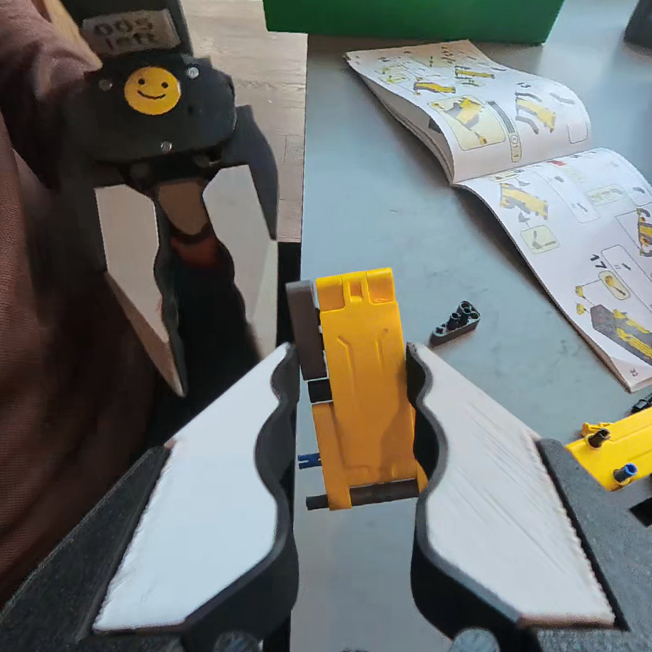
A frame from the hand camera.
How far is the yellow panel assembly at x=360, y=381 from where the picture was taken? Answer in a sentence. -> The camera depth at the yellow panel assembly at x=360, y=381 is 0.137 meters.
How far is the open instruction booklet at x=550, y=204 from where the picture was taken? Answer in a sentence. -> The camera depth at the open instruction booklet at x=550, y=204 is 0.308 meters.
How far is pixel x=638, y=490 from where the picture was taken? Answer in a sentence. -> The camera depth at pixel x=638, y=490 is 0.164 meters.
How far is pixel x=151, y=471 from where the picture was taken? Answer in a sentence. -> The camera depth at pixel x=151, y=471 is 0.086 meters.
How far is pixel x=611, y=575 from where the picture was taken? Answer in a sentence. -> The camera depth at pixel x=611, y=575 is 0.061 meters.
